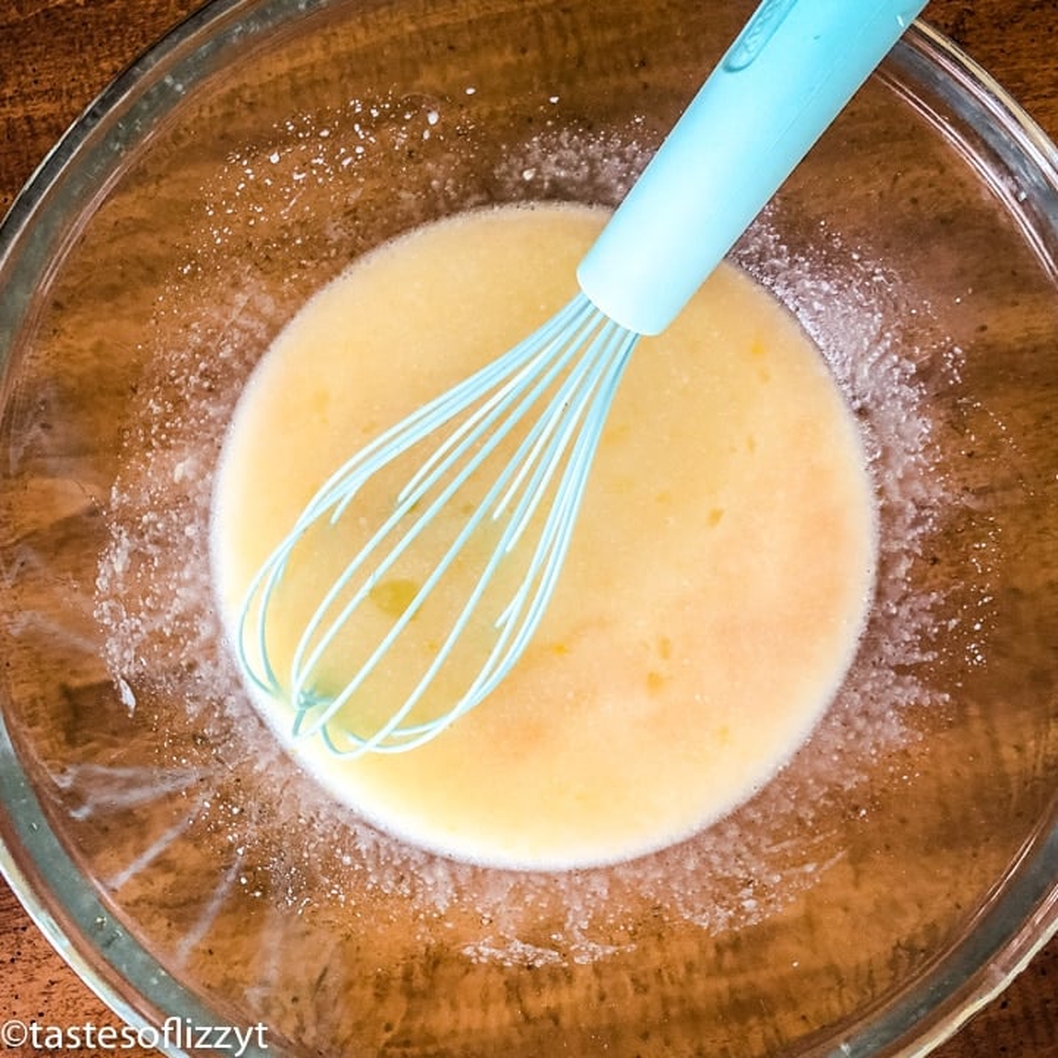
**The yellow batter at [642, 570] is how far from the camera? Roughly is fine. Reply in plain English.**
Around 46 cm.

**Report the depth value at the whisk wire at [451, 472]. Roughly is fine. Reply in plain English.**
Maybe 46 cm.

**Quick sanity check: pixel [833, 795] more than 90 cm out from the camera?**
no

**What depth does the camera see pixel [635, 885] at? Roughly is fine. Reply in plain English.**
Close to 47 cm.

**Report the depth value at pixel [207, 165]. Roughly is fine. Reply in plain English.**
Approximately 45 cm.

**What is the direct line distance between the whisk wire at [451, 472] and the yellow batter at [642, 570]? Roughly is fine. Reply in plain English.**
Just about 5 cm.

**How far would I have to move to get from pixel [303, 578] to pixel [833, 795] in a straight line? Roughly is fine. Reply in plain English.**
It comes to 14 cm.

